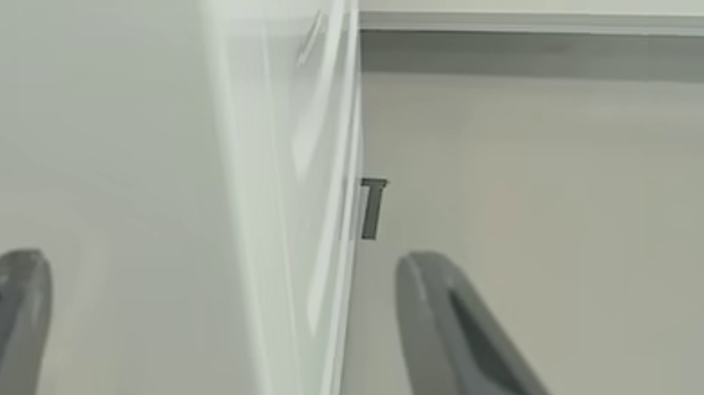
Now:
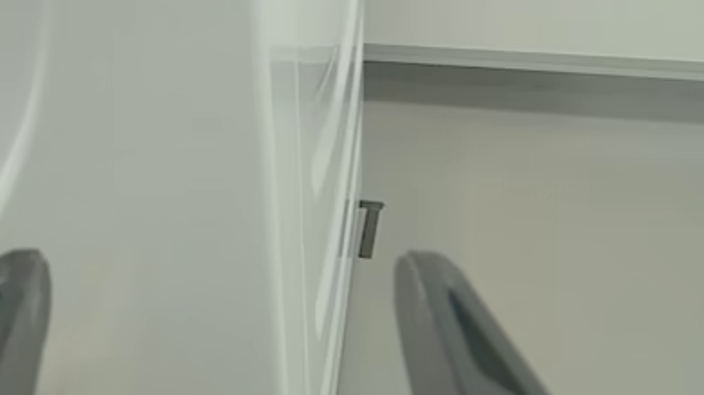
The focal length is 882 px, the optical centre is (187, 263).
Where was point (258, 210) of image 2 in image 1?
[218, 192]
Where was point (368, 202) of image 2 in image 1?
[370, 180]
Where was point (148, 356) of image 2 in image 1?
[108, 363]
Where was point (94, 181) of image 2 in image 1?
[26, 165]
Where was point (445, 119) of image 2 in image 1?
[450, 89]
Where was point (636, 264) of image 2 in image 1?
[659, 235]
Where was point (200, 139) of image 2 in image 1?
[143, 111]
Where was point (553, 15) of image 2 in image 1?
out of view
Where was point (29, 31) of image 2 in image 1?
out of view
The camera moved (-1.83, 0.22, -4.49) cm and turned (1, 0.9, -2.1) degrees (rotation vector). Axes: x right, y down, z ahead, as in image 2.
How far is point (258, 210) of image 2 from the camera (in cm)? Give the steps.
Same point in image 1: (218, 192)
Lens distortion: small
Corrected for the turn = (218, 192) rotated by (-1, -0.9, 2.1) degrees = (206, 208)
Parallax in x = 206 - 258 = -52 px
Pixels from centre = 206 - 187 = 19 px
Depth = (focal length * move right - pixels from centre * move ahead) / parallax = (882 * (-1.83) - 19 * (-4.49)) / (-52) = (-1614.06 - (-85.31)) / (-52) = -1528.75 / (-52) = 29.4 cm
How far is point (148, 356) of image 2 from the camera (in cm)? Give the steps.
Same point in image 1: (108, 363)
Lens distortion: small
Corrected for the turn = (108, 363) rotated by (-1, -0.9, 2.1) degrees = (90, 376)
Parallax in x = 90 - 148 = -58 px
Pixels from centre = 90 - 187 = -97 px
Depth = (focal length * move right - pixels from centre * move ahead) / parallax = (882 * (-1.83) - (-97) * (-4.49)) / (-58) = (-1614.06 - 435.53) / (-58) = -2049.59 / (-58) = 35.3 cm
